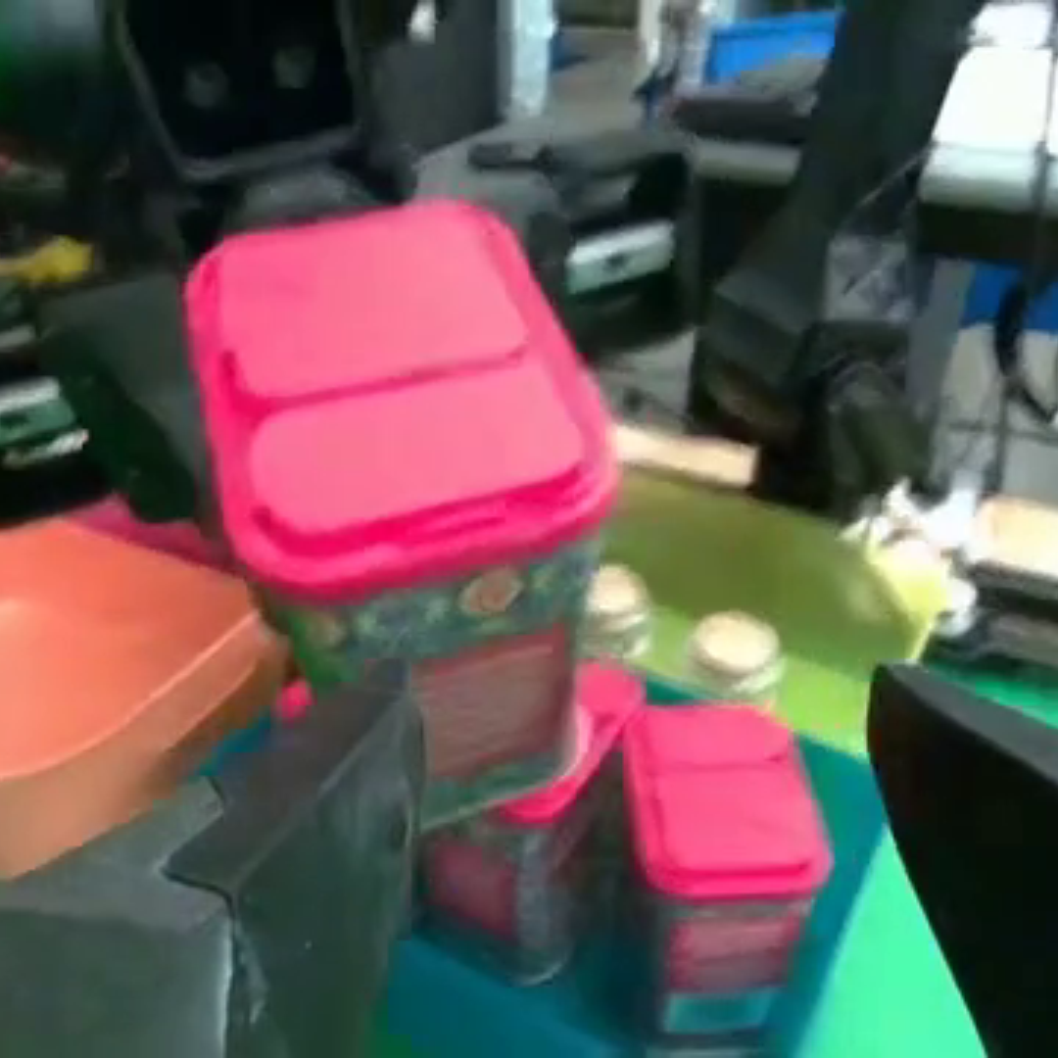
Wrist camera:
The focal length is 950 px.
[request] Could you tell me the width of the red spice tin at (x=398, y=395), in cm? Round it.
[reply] Approximately 5 cm.
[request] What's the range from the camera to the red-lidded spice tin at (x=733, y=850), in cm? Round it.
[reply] Approximately 24 cm.
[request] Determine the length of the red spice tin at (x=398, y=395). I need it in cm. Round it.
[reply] Approximately 10 cm.
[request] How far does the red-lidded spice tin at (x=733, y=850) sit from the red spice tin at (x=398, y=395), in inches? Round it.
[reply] Approximately 7 in.
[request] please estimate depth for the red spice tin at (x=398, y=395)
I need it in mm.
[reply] Approximately 121 mm.
